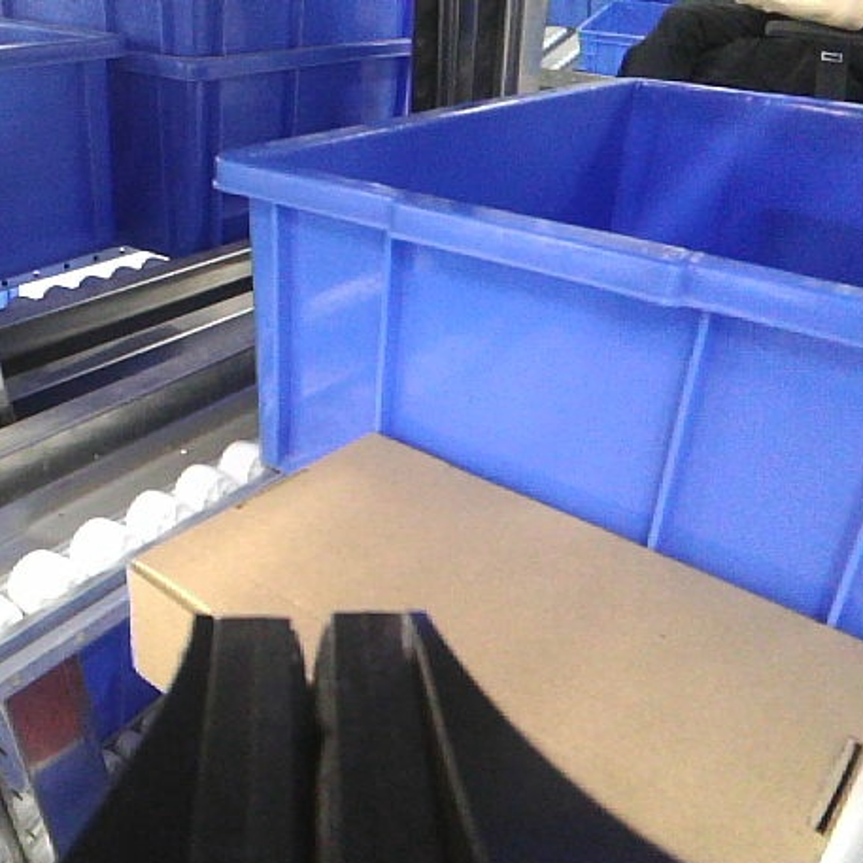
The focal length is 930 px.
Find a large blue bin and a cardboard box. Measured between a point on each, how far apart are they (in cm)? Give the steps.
Large blue bin: at (17, 89), depth ≈ 72.2 cm
Cardboard box: at (709, 712), depth ≈ 29.3 cm
Difference across the image ≈ 48.7 cm
Depth difference = 72.2 - 29.3 = 42.9 cm
Distance = √(difference across the image² + depth difference²) = √(48.7² + 42.9²) = 64.9 cm
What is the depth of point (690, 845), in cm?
24.9
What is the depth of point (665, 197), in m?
0.729
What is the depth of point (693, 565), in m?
0.370
